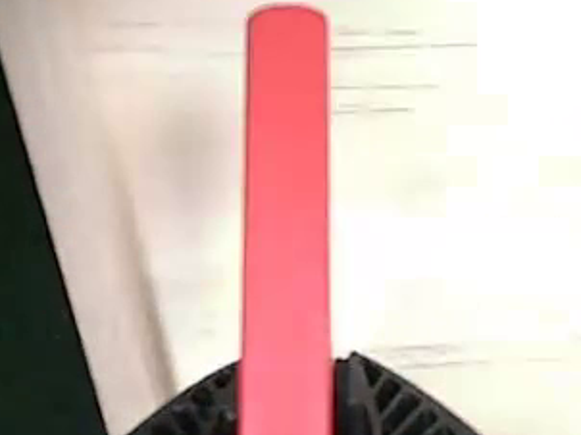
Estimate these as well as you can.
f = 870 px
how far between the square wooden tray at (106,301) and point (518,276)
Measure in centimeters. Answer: 7.1
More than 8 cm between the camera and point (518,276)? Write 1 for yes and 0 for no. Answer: 1
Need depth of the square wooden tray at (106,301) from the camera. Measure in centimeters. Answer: 15.2
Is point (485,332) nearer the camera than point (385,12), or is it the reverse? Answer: point (385,12)
